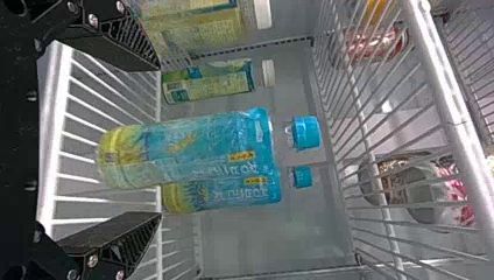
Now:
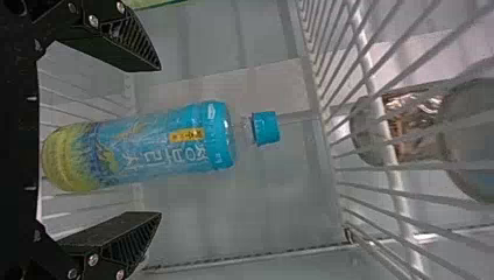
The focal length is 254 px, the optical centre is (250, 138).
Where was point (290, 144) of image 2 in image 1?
[312, 187]
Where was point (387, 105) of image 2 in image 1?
[380, 168]
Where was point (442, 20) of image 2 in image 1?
[424, 98]
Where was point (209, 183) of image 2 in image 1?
[249, 215]
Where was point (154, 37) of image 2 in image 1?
[209, 102]
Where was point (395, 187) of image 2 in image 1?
[386, 218]
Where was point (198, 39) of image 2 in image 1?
[243, 104]
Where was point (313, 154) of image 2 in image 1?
[330, 196]
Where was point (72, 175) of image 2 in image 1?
[178, 204]
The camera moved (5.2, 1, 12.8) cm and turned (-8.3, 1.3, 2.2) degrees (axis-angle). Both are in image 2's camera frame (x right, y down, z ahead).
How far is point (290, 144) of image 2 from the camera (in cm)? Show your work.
In image 1: (312, 187)
Lens distortion: small
With the camera's turn undone = (312, 187) rotated by (8.3, -1.3, -2.2) degrees = (306, 147)
Shift in x = 306 − 290 = 16 px
Pixels from centre = 306 − 250 = 56 px
Depth = (focal length × move right − pixels from centre × move ahead) / shift = (254 × 5.2 − 56 × 12.8) / 16 = (1320.8 − 716.8) / 16 = 604 / 16 = 37.8 cm
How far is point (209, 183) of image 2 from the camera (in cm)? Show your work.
In image 1: (249, 215)
Lens distortion: small
With the camera's turn undone = (249, 215) rotated by (8.3, -1.3, -2.2) degrees = (246, 176)
Shift in x = 246 − 209 = 37 px
Pixels from centre = 246 − 250 = -4 px
Depth = (focal length × move right − pixels from centre × move ahead) / shift = (254 × 5.2 − (-4) × 12.8) / 37 = (1320.8 − (-51.2)) / 37 = 1372 / 37 = 37.1 cm
